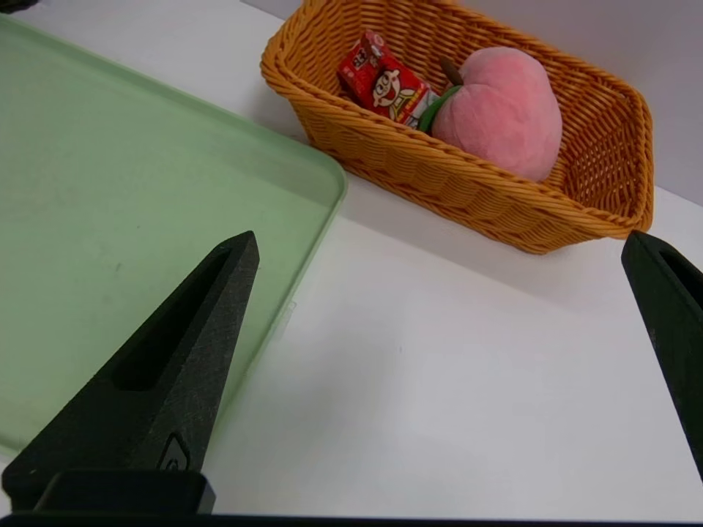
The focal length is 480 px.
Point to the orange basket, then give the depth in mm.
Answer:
(482, 197), 338 mm

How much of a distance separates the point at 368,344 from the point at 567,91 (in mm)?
299

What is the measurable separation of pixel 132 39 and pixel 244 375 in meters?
0.325

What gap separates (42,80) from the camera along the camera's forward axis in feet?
1.258

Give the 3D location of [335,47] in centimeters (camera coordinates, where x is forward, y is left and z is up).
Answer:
(40.9, 1.2, 18.5)

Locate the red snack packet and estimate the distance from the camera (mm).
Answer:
(384,81), 383 mm

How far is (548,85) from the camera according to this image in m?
0.360

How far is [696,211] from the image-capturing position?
465mm

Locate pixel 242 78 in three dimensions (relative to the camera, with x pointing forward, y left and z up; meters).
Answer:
(0.433, 0.096, 0.164)

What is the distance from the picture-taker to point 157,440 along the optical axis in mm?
70

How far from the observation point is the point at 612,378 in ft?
1.104

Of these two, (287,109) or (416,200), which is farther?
(287,109)

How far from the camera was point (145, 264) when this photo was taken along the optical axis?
1.044 ft

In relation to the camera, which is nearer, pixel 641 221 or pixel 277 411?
pixel 277 411

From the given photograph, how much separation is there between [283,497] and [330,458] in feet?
0.105

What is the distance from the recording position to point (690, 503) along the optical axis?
0.295 metres

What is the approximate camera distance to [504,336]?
339 millimetres

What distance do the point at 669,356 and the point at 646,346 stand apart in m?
0.325

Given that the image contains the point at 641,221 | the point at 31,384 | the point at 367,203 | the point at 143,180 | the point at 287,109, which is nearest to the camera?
the point at 31,384
